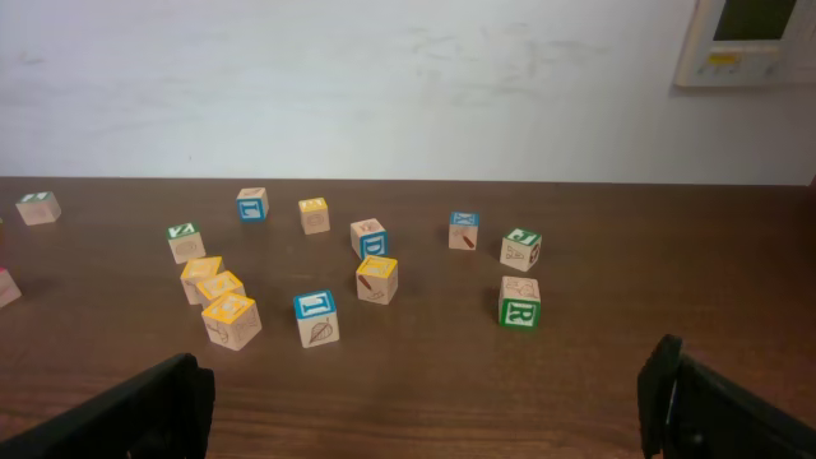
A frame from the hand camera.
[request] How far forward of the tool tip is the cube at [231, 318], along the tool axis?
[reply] 19.1 centimeters
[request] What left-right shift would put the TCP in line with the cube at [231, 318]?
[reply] left by 13.6 centimeters
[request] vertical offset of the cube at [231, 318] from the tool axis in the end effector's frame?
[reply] down by 12.6 centimeters
